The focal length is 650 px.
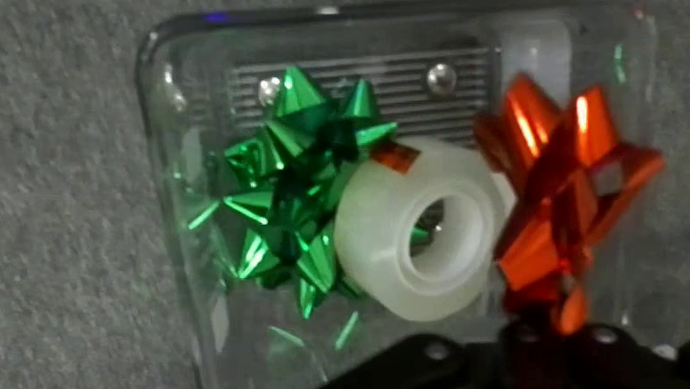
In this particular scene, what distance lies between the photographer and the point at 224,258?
22.6cm

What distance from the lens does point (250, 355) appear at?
0.786ft

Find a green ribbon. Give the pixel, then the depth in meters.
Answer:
(294, 196), 0.197 meters

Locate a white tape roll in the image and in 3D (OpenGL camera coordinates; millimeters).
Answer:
(378, 244), at (9, -14, -182)

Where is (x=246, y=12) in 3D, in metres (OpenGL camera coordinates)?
(-0.029, 0.054, -0.204)

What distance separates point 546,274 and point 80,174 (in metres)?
0.156

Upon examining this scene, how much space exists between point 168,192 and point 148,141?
0.057 feet

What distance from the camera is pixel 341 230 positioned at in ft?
0.636

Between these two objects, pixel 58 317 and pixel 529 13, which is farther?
pixel 58 317

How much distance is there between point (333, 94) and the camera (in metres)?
0.206

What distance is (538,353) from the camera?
11.6 cm

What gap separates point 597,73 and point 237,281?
0.139m

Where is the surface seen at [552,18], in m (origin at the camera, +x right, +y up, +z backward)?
(0.065, 0.055, -0.202)

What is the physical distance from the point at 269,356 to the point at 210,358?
21mm

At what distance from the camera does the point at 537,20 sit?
0.203m

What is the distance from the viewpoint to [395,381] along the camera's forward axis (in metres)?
0.107

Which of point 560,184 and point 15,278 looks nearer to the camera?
point 560,184

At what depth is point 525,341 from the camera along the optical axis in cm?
12.0

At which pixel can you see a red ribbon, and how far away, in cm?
[556,183], 13.0 cm

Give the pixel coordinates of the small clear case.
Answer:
(378, 11)

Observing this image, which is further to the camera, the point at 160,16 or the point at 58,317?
the point at 58,317
